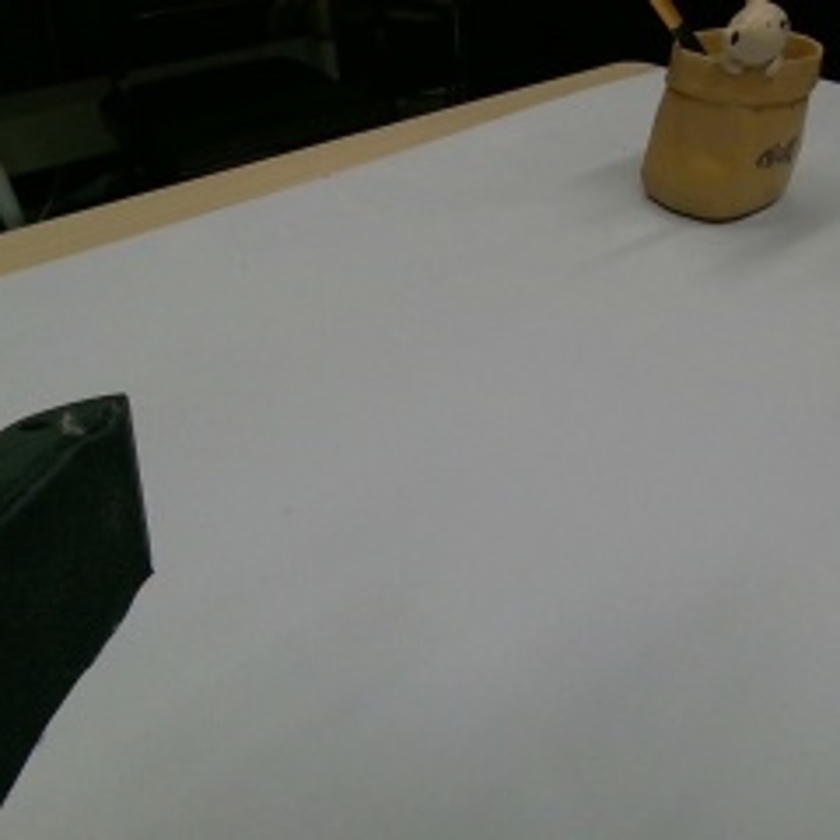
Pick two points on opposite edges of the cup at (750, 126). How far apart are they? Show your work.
Physical size ≈ 7.2 cm
Endpoints: (664, 105), (800, 139)
Apparent size = √((800 - 664)² + (139 - 105)²) = 140 px
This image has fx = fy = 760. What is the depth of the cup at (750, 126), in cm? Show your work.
Distance from the camera = focal length × physical size / apparent size = 760 × 7.2 / 140 = 39.1 cm
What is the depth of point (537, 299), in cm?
34.3
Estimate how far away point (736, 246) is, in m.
0.380
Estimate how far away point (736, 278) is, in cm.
35.6
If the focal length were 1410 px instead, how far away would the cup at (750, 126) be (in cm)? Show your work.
Distance from the camera = focal length × physical size / apparent size = 1410 × 7.2 / 140 = 72.5 cm
